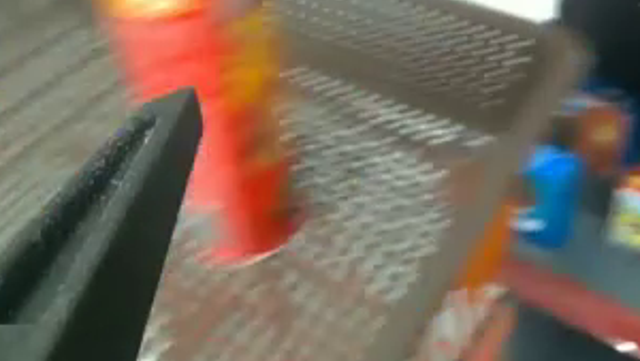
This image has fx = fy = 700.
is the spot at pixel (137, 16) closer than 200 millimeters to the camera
no
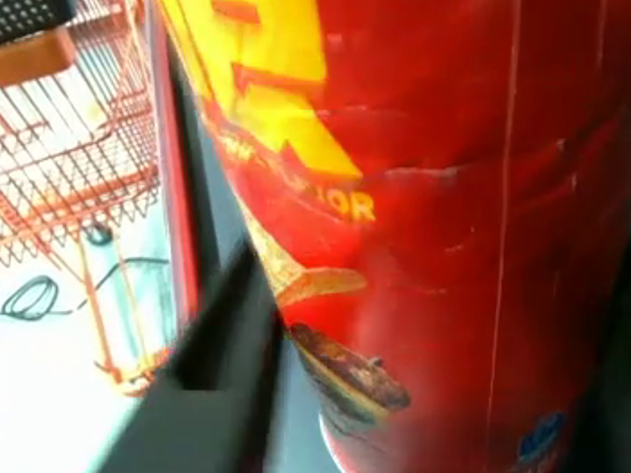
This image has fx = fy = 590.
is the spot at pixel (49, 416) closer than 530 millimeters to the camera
no
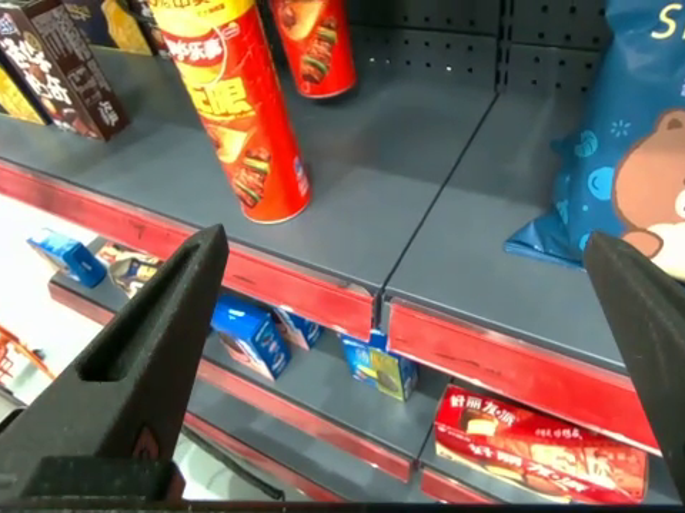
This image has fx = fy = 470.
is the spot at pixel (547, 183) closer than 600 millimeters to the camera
yes
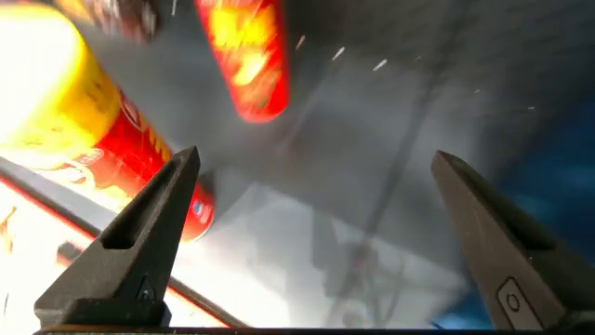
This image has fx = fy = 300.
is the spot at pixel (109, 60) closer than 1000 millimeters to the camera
yes
